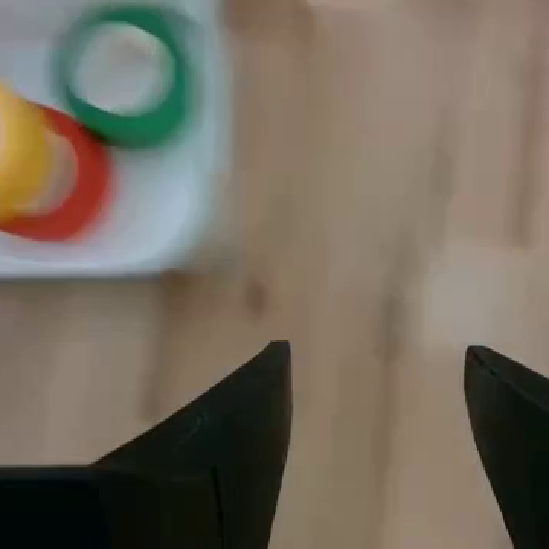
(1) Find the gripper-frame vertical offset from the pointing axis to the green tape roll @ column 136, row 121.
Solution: up by 46 mm
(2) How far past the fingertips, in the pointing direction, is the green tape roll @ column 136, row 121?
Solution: approx. 140 mm
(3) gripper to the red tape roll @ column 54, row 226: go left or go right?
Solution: left
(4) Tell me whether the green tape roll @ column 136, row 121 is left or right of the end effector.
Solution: left
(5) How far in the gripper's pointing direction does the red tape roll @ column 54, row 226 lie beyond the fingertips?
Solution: approx. 126 mm
